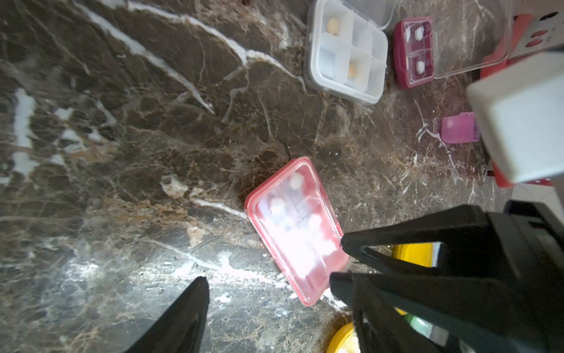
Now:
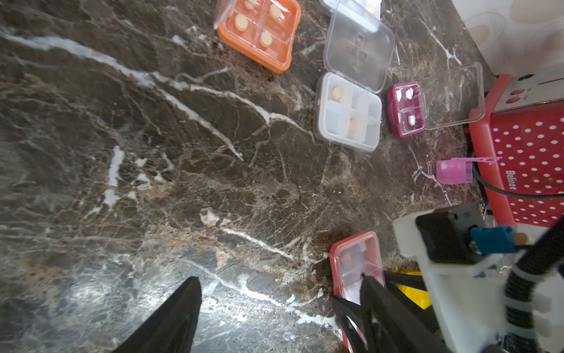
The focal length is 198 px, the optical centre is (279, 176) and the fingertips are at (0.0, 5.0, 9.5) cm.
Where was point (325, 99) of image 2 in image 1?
[319, 32]
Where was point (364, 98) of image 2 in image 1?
[367, 33]
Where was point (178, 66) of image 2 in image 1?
out of view
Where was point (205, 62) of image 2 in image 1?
out of view
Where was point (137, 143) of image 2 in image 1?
[53, 86]
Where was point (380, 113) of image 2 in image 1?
[385, 57]
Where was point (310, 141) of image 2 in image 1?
[301, 89]
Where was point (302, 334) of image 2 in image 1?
[296, 309]
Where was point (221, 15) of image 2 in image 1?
out of view
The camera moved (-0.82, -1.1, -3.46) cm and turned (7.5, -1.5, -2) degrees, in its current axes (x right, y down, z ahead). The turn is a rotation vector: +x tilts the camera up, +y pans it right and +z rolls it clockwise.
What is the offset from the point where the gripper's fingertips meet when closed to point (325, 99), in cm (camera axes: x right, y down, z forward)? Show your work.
Match in image 1: (319, 32)
Lens distortion: small
Without the rotation = (319, 32) rotated by (-7.5, 1.5, 2) degrees = (325, 69)
Shift in y = 69 − 99 = -30 px
Pixels from centre = 69 − 176 = -107 px
Depth = (focal length × move down − pixels from centre × move ahead) ÷ shift = (198 × (-1.1) − (-107) × (-3.46)) ÷ (-30) = (-217.8 − 370.22) ÷ (-30) = -588.02 ÷ (-30) = 19.6 cm
Right of the camera ≈ 4.6 cm
Down from the camera ≈ -7.1 cm
Offset = (right, down, depth) − fingertips = (4.6, -7.1, 19.6) − (0.0, 5.0, 9.5) = (4.6, -12.1, 10.1) cm
Would closing now pinch that exact spot? no
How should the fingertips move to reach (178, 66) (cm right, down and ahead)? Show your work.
Match in image 1: out of view, so can't triangulate
Depth by eye ≈ 15.5 cm
Right of the camera ≈ -7.9 cm
Down from the camera ≈ -8.1 cm
Offset = (right, down, depth) − fingertips = (-7.9, -8.1, 15.5) − (0.0, 5.0, 9.5) = (-7.9, -13.1, 6.0) cm
Would closing now pinch that exact spot? no
